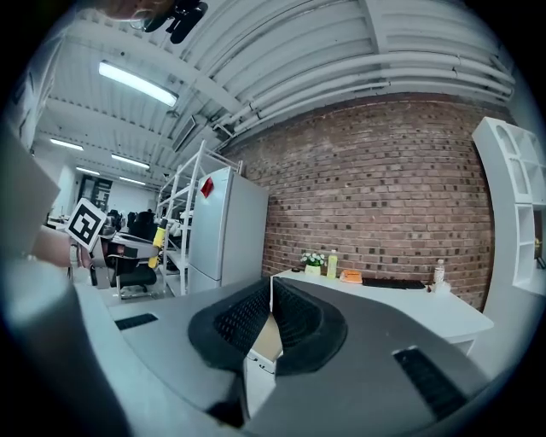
| lens-to-surface at (x=310, y=149) distance (m) | 1.22 |
| the surface at (x=223, y=131) to the surface at (x=293, y=165) depth separation (m) | 0.46 |
| depth reading for the surface at (x=178, y=145) (m) | 2.05 |
| depth reading for the surface at (x=223, y=151) (m) | 2.25 |
| further back: the surface at (x=256, y=269) or the surface at (x=225, y=112) | surface at (x=225, y=112) |
| est. distance the surface at (x=225, y=112) to the surface at (x=293, y=165) (m) | 1.57 |
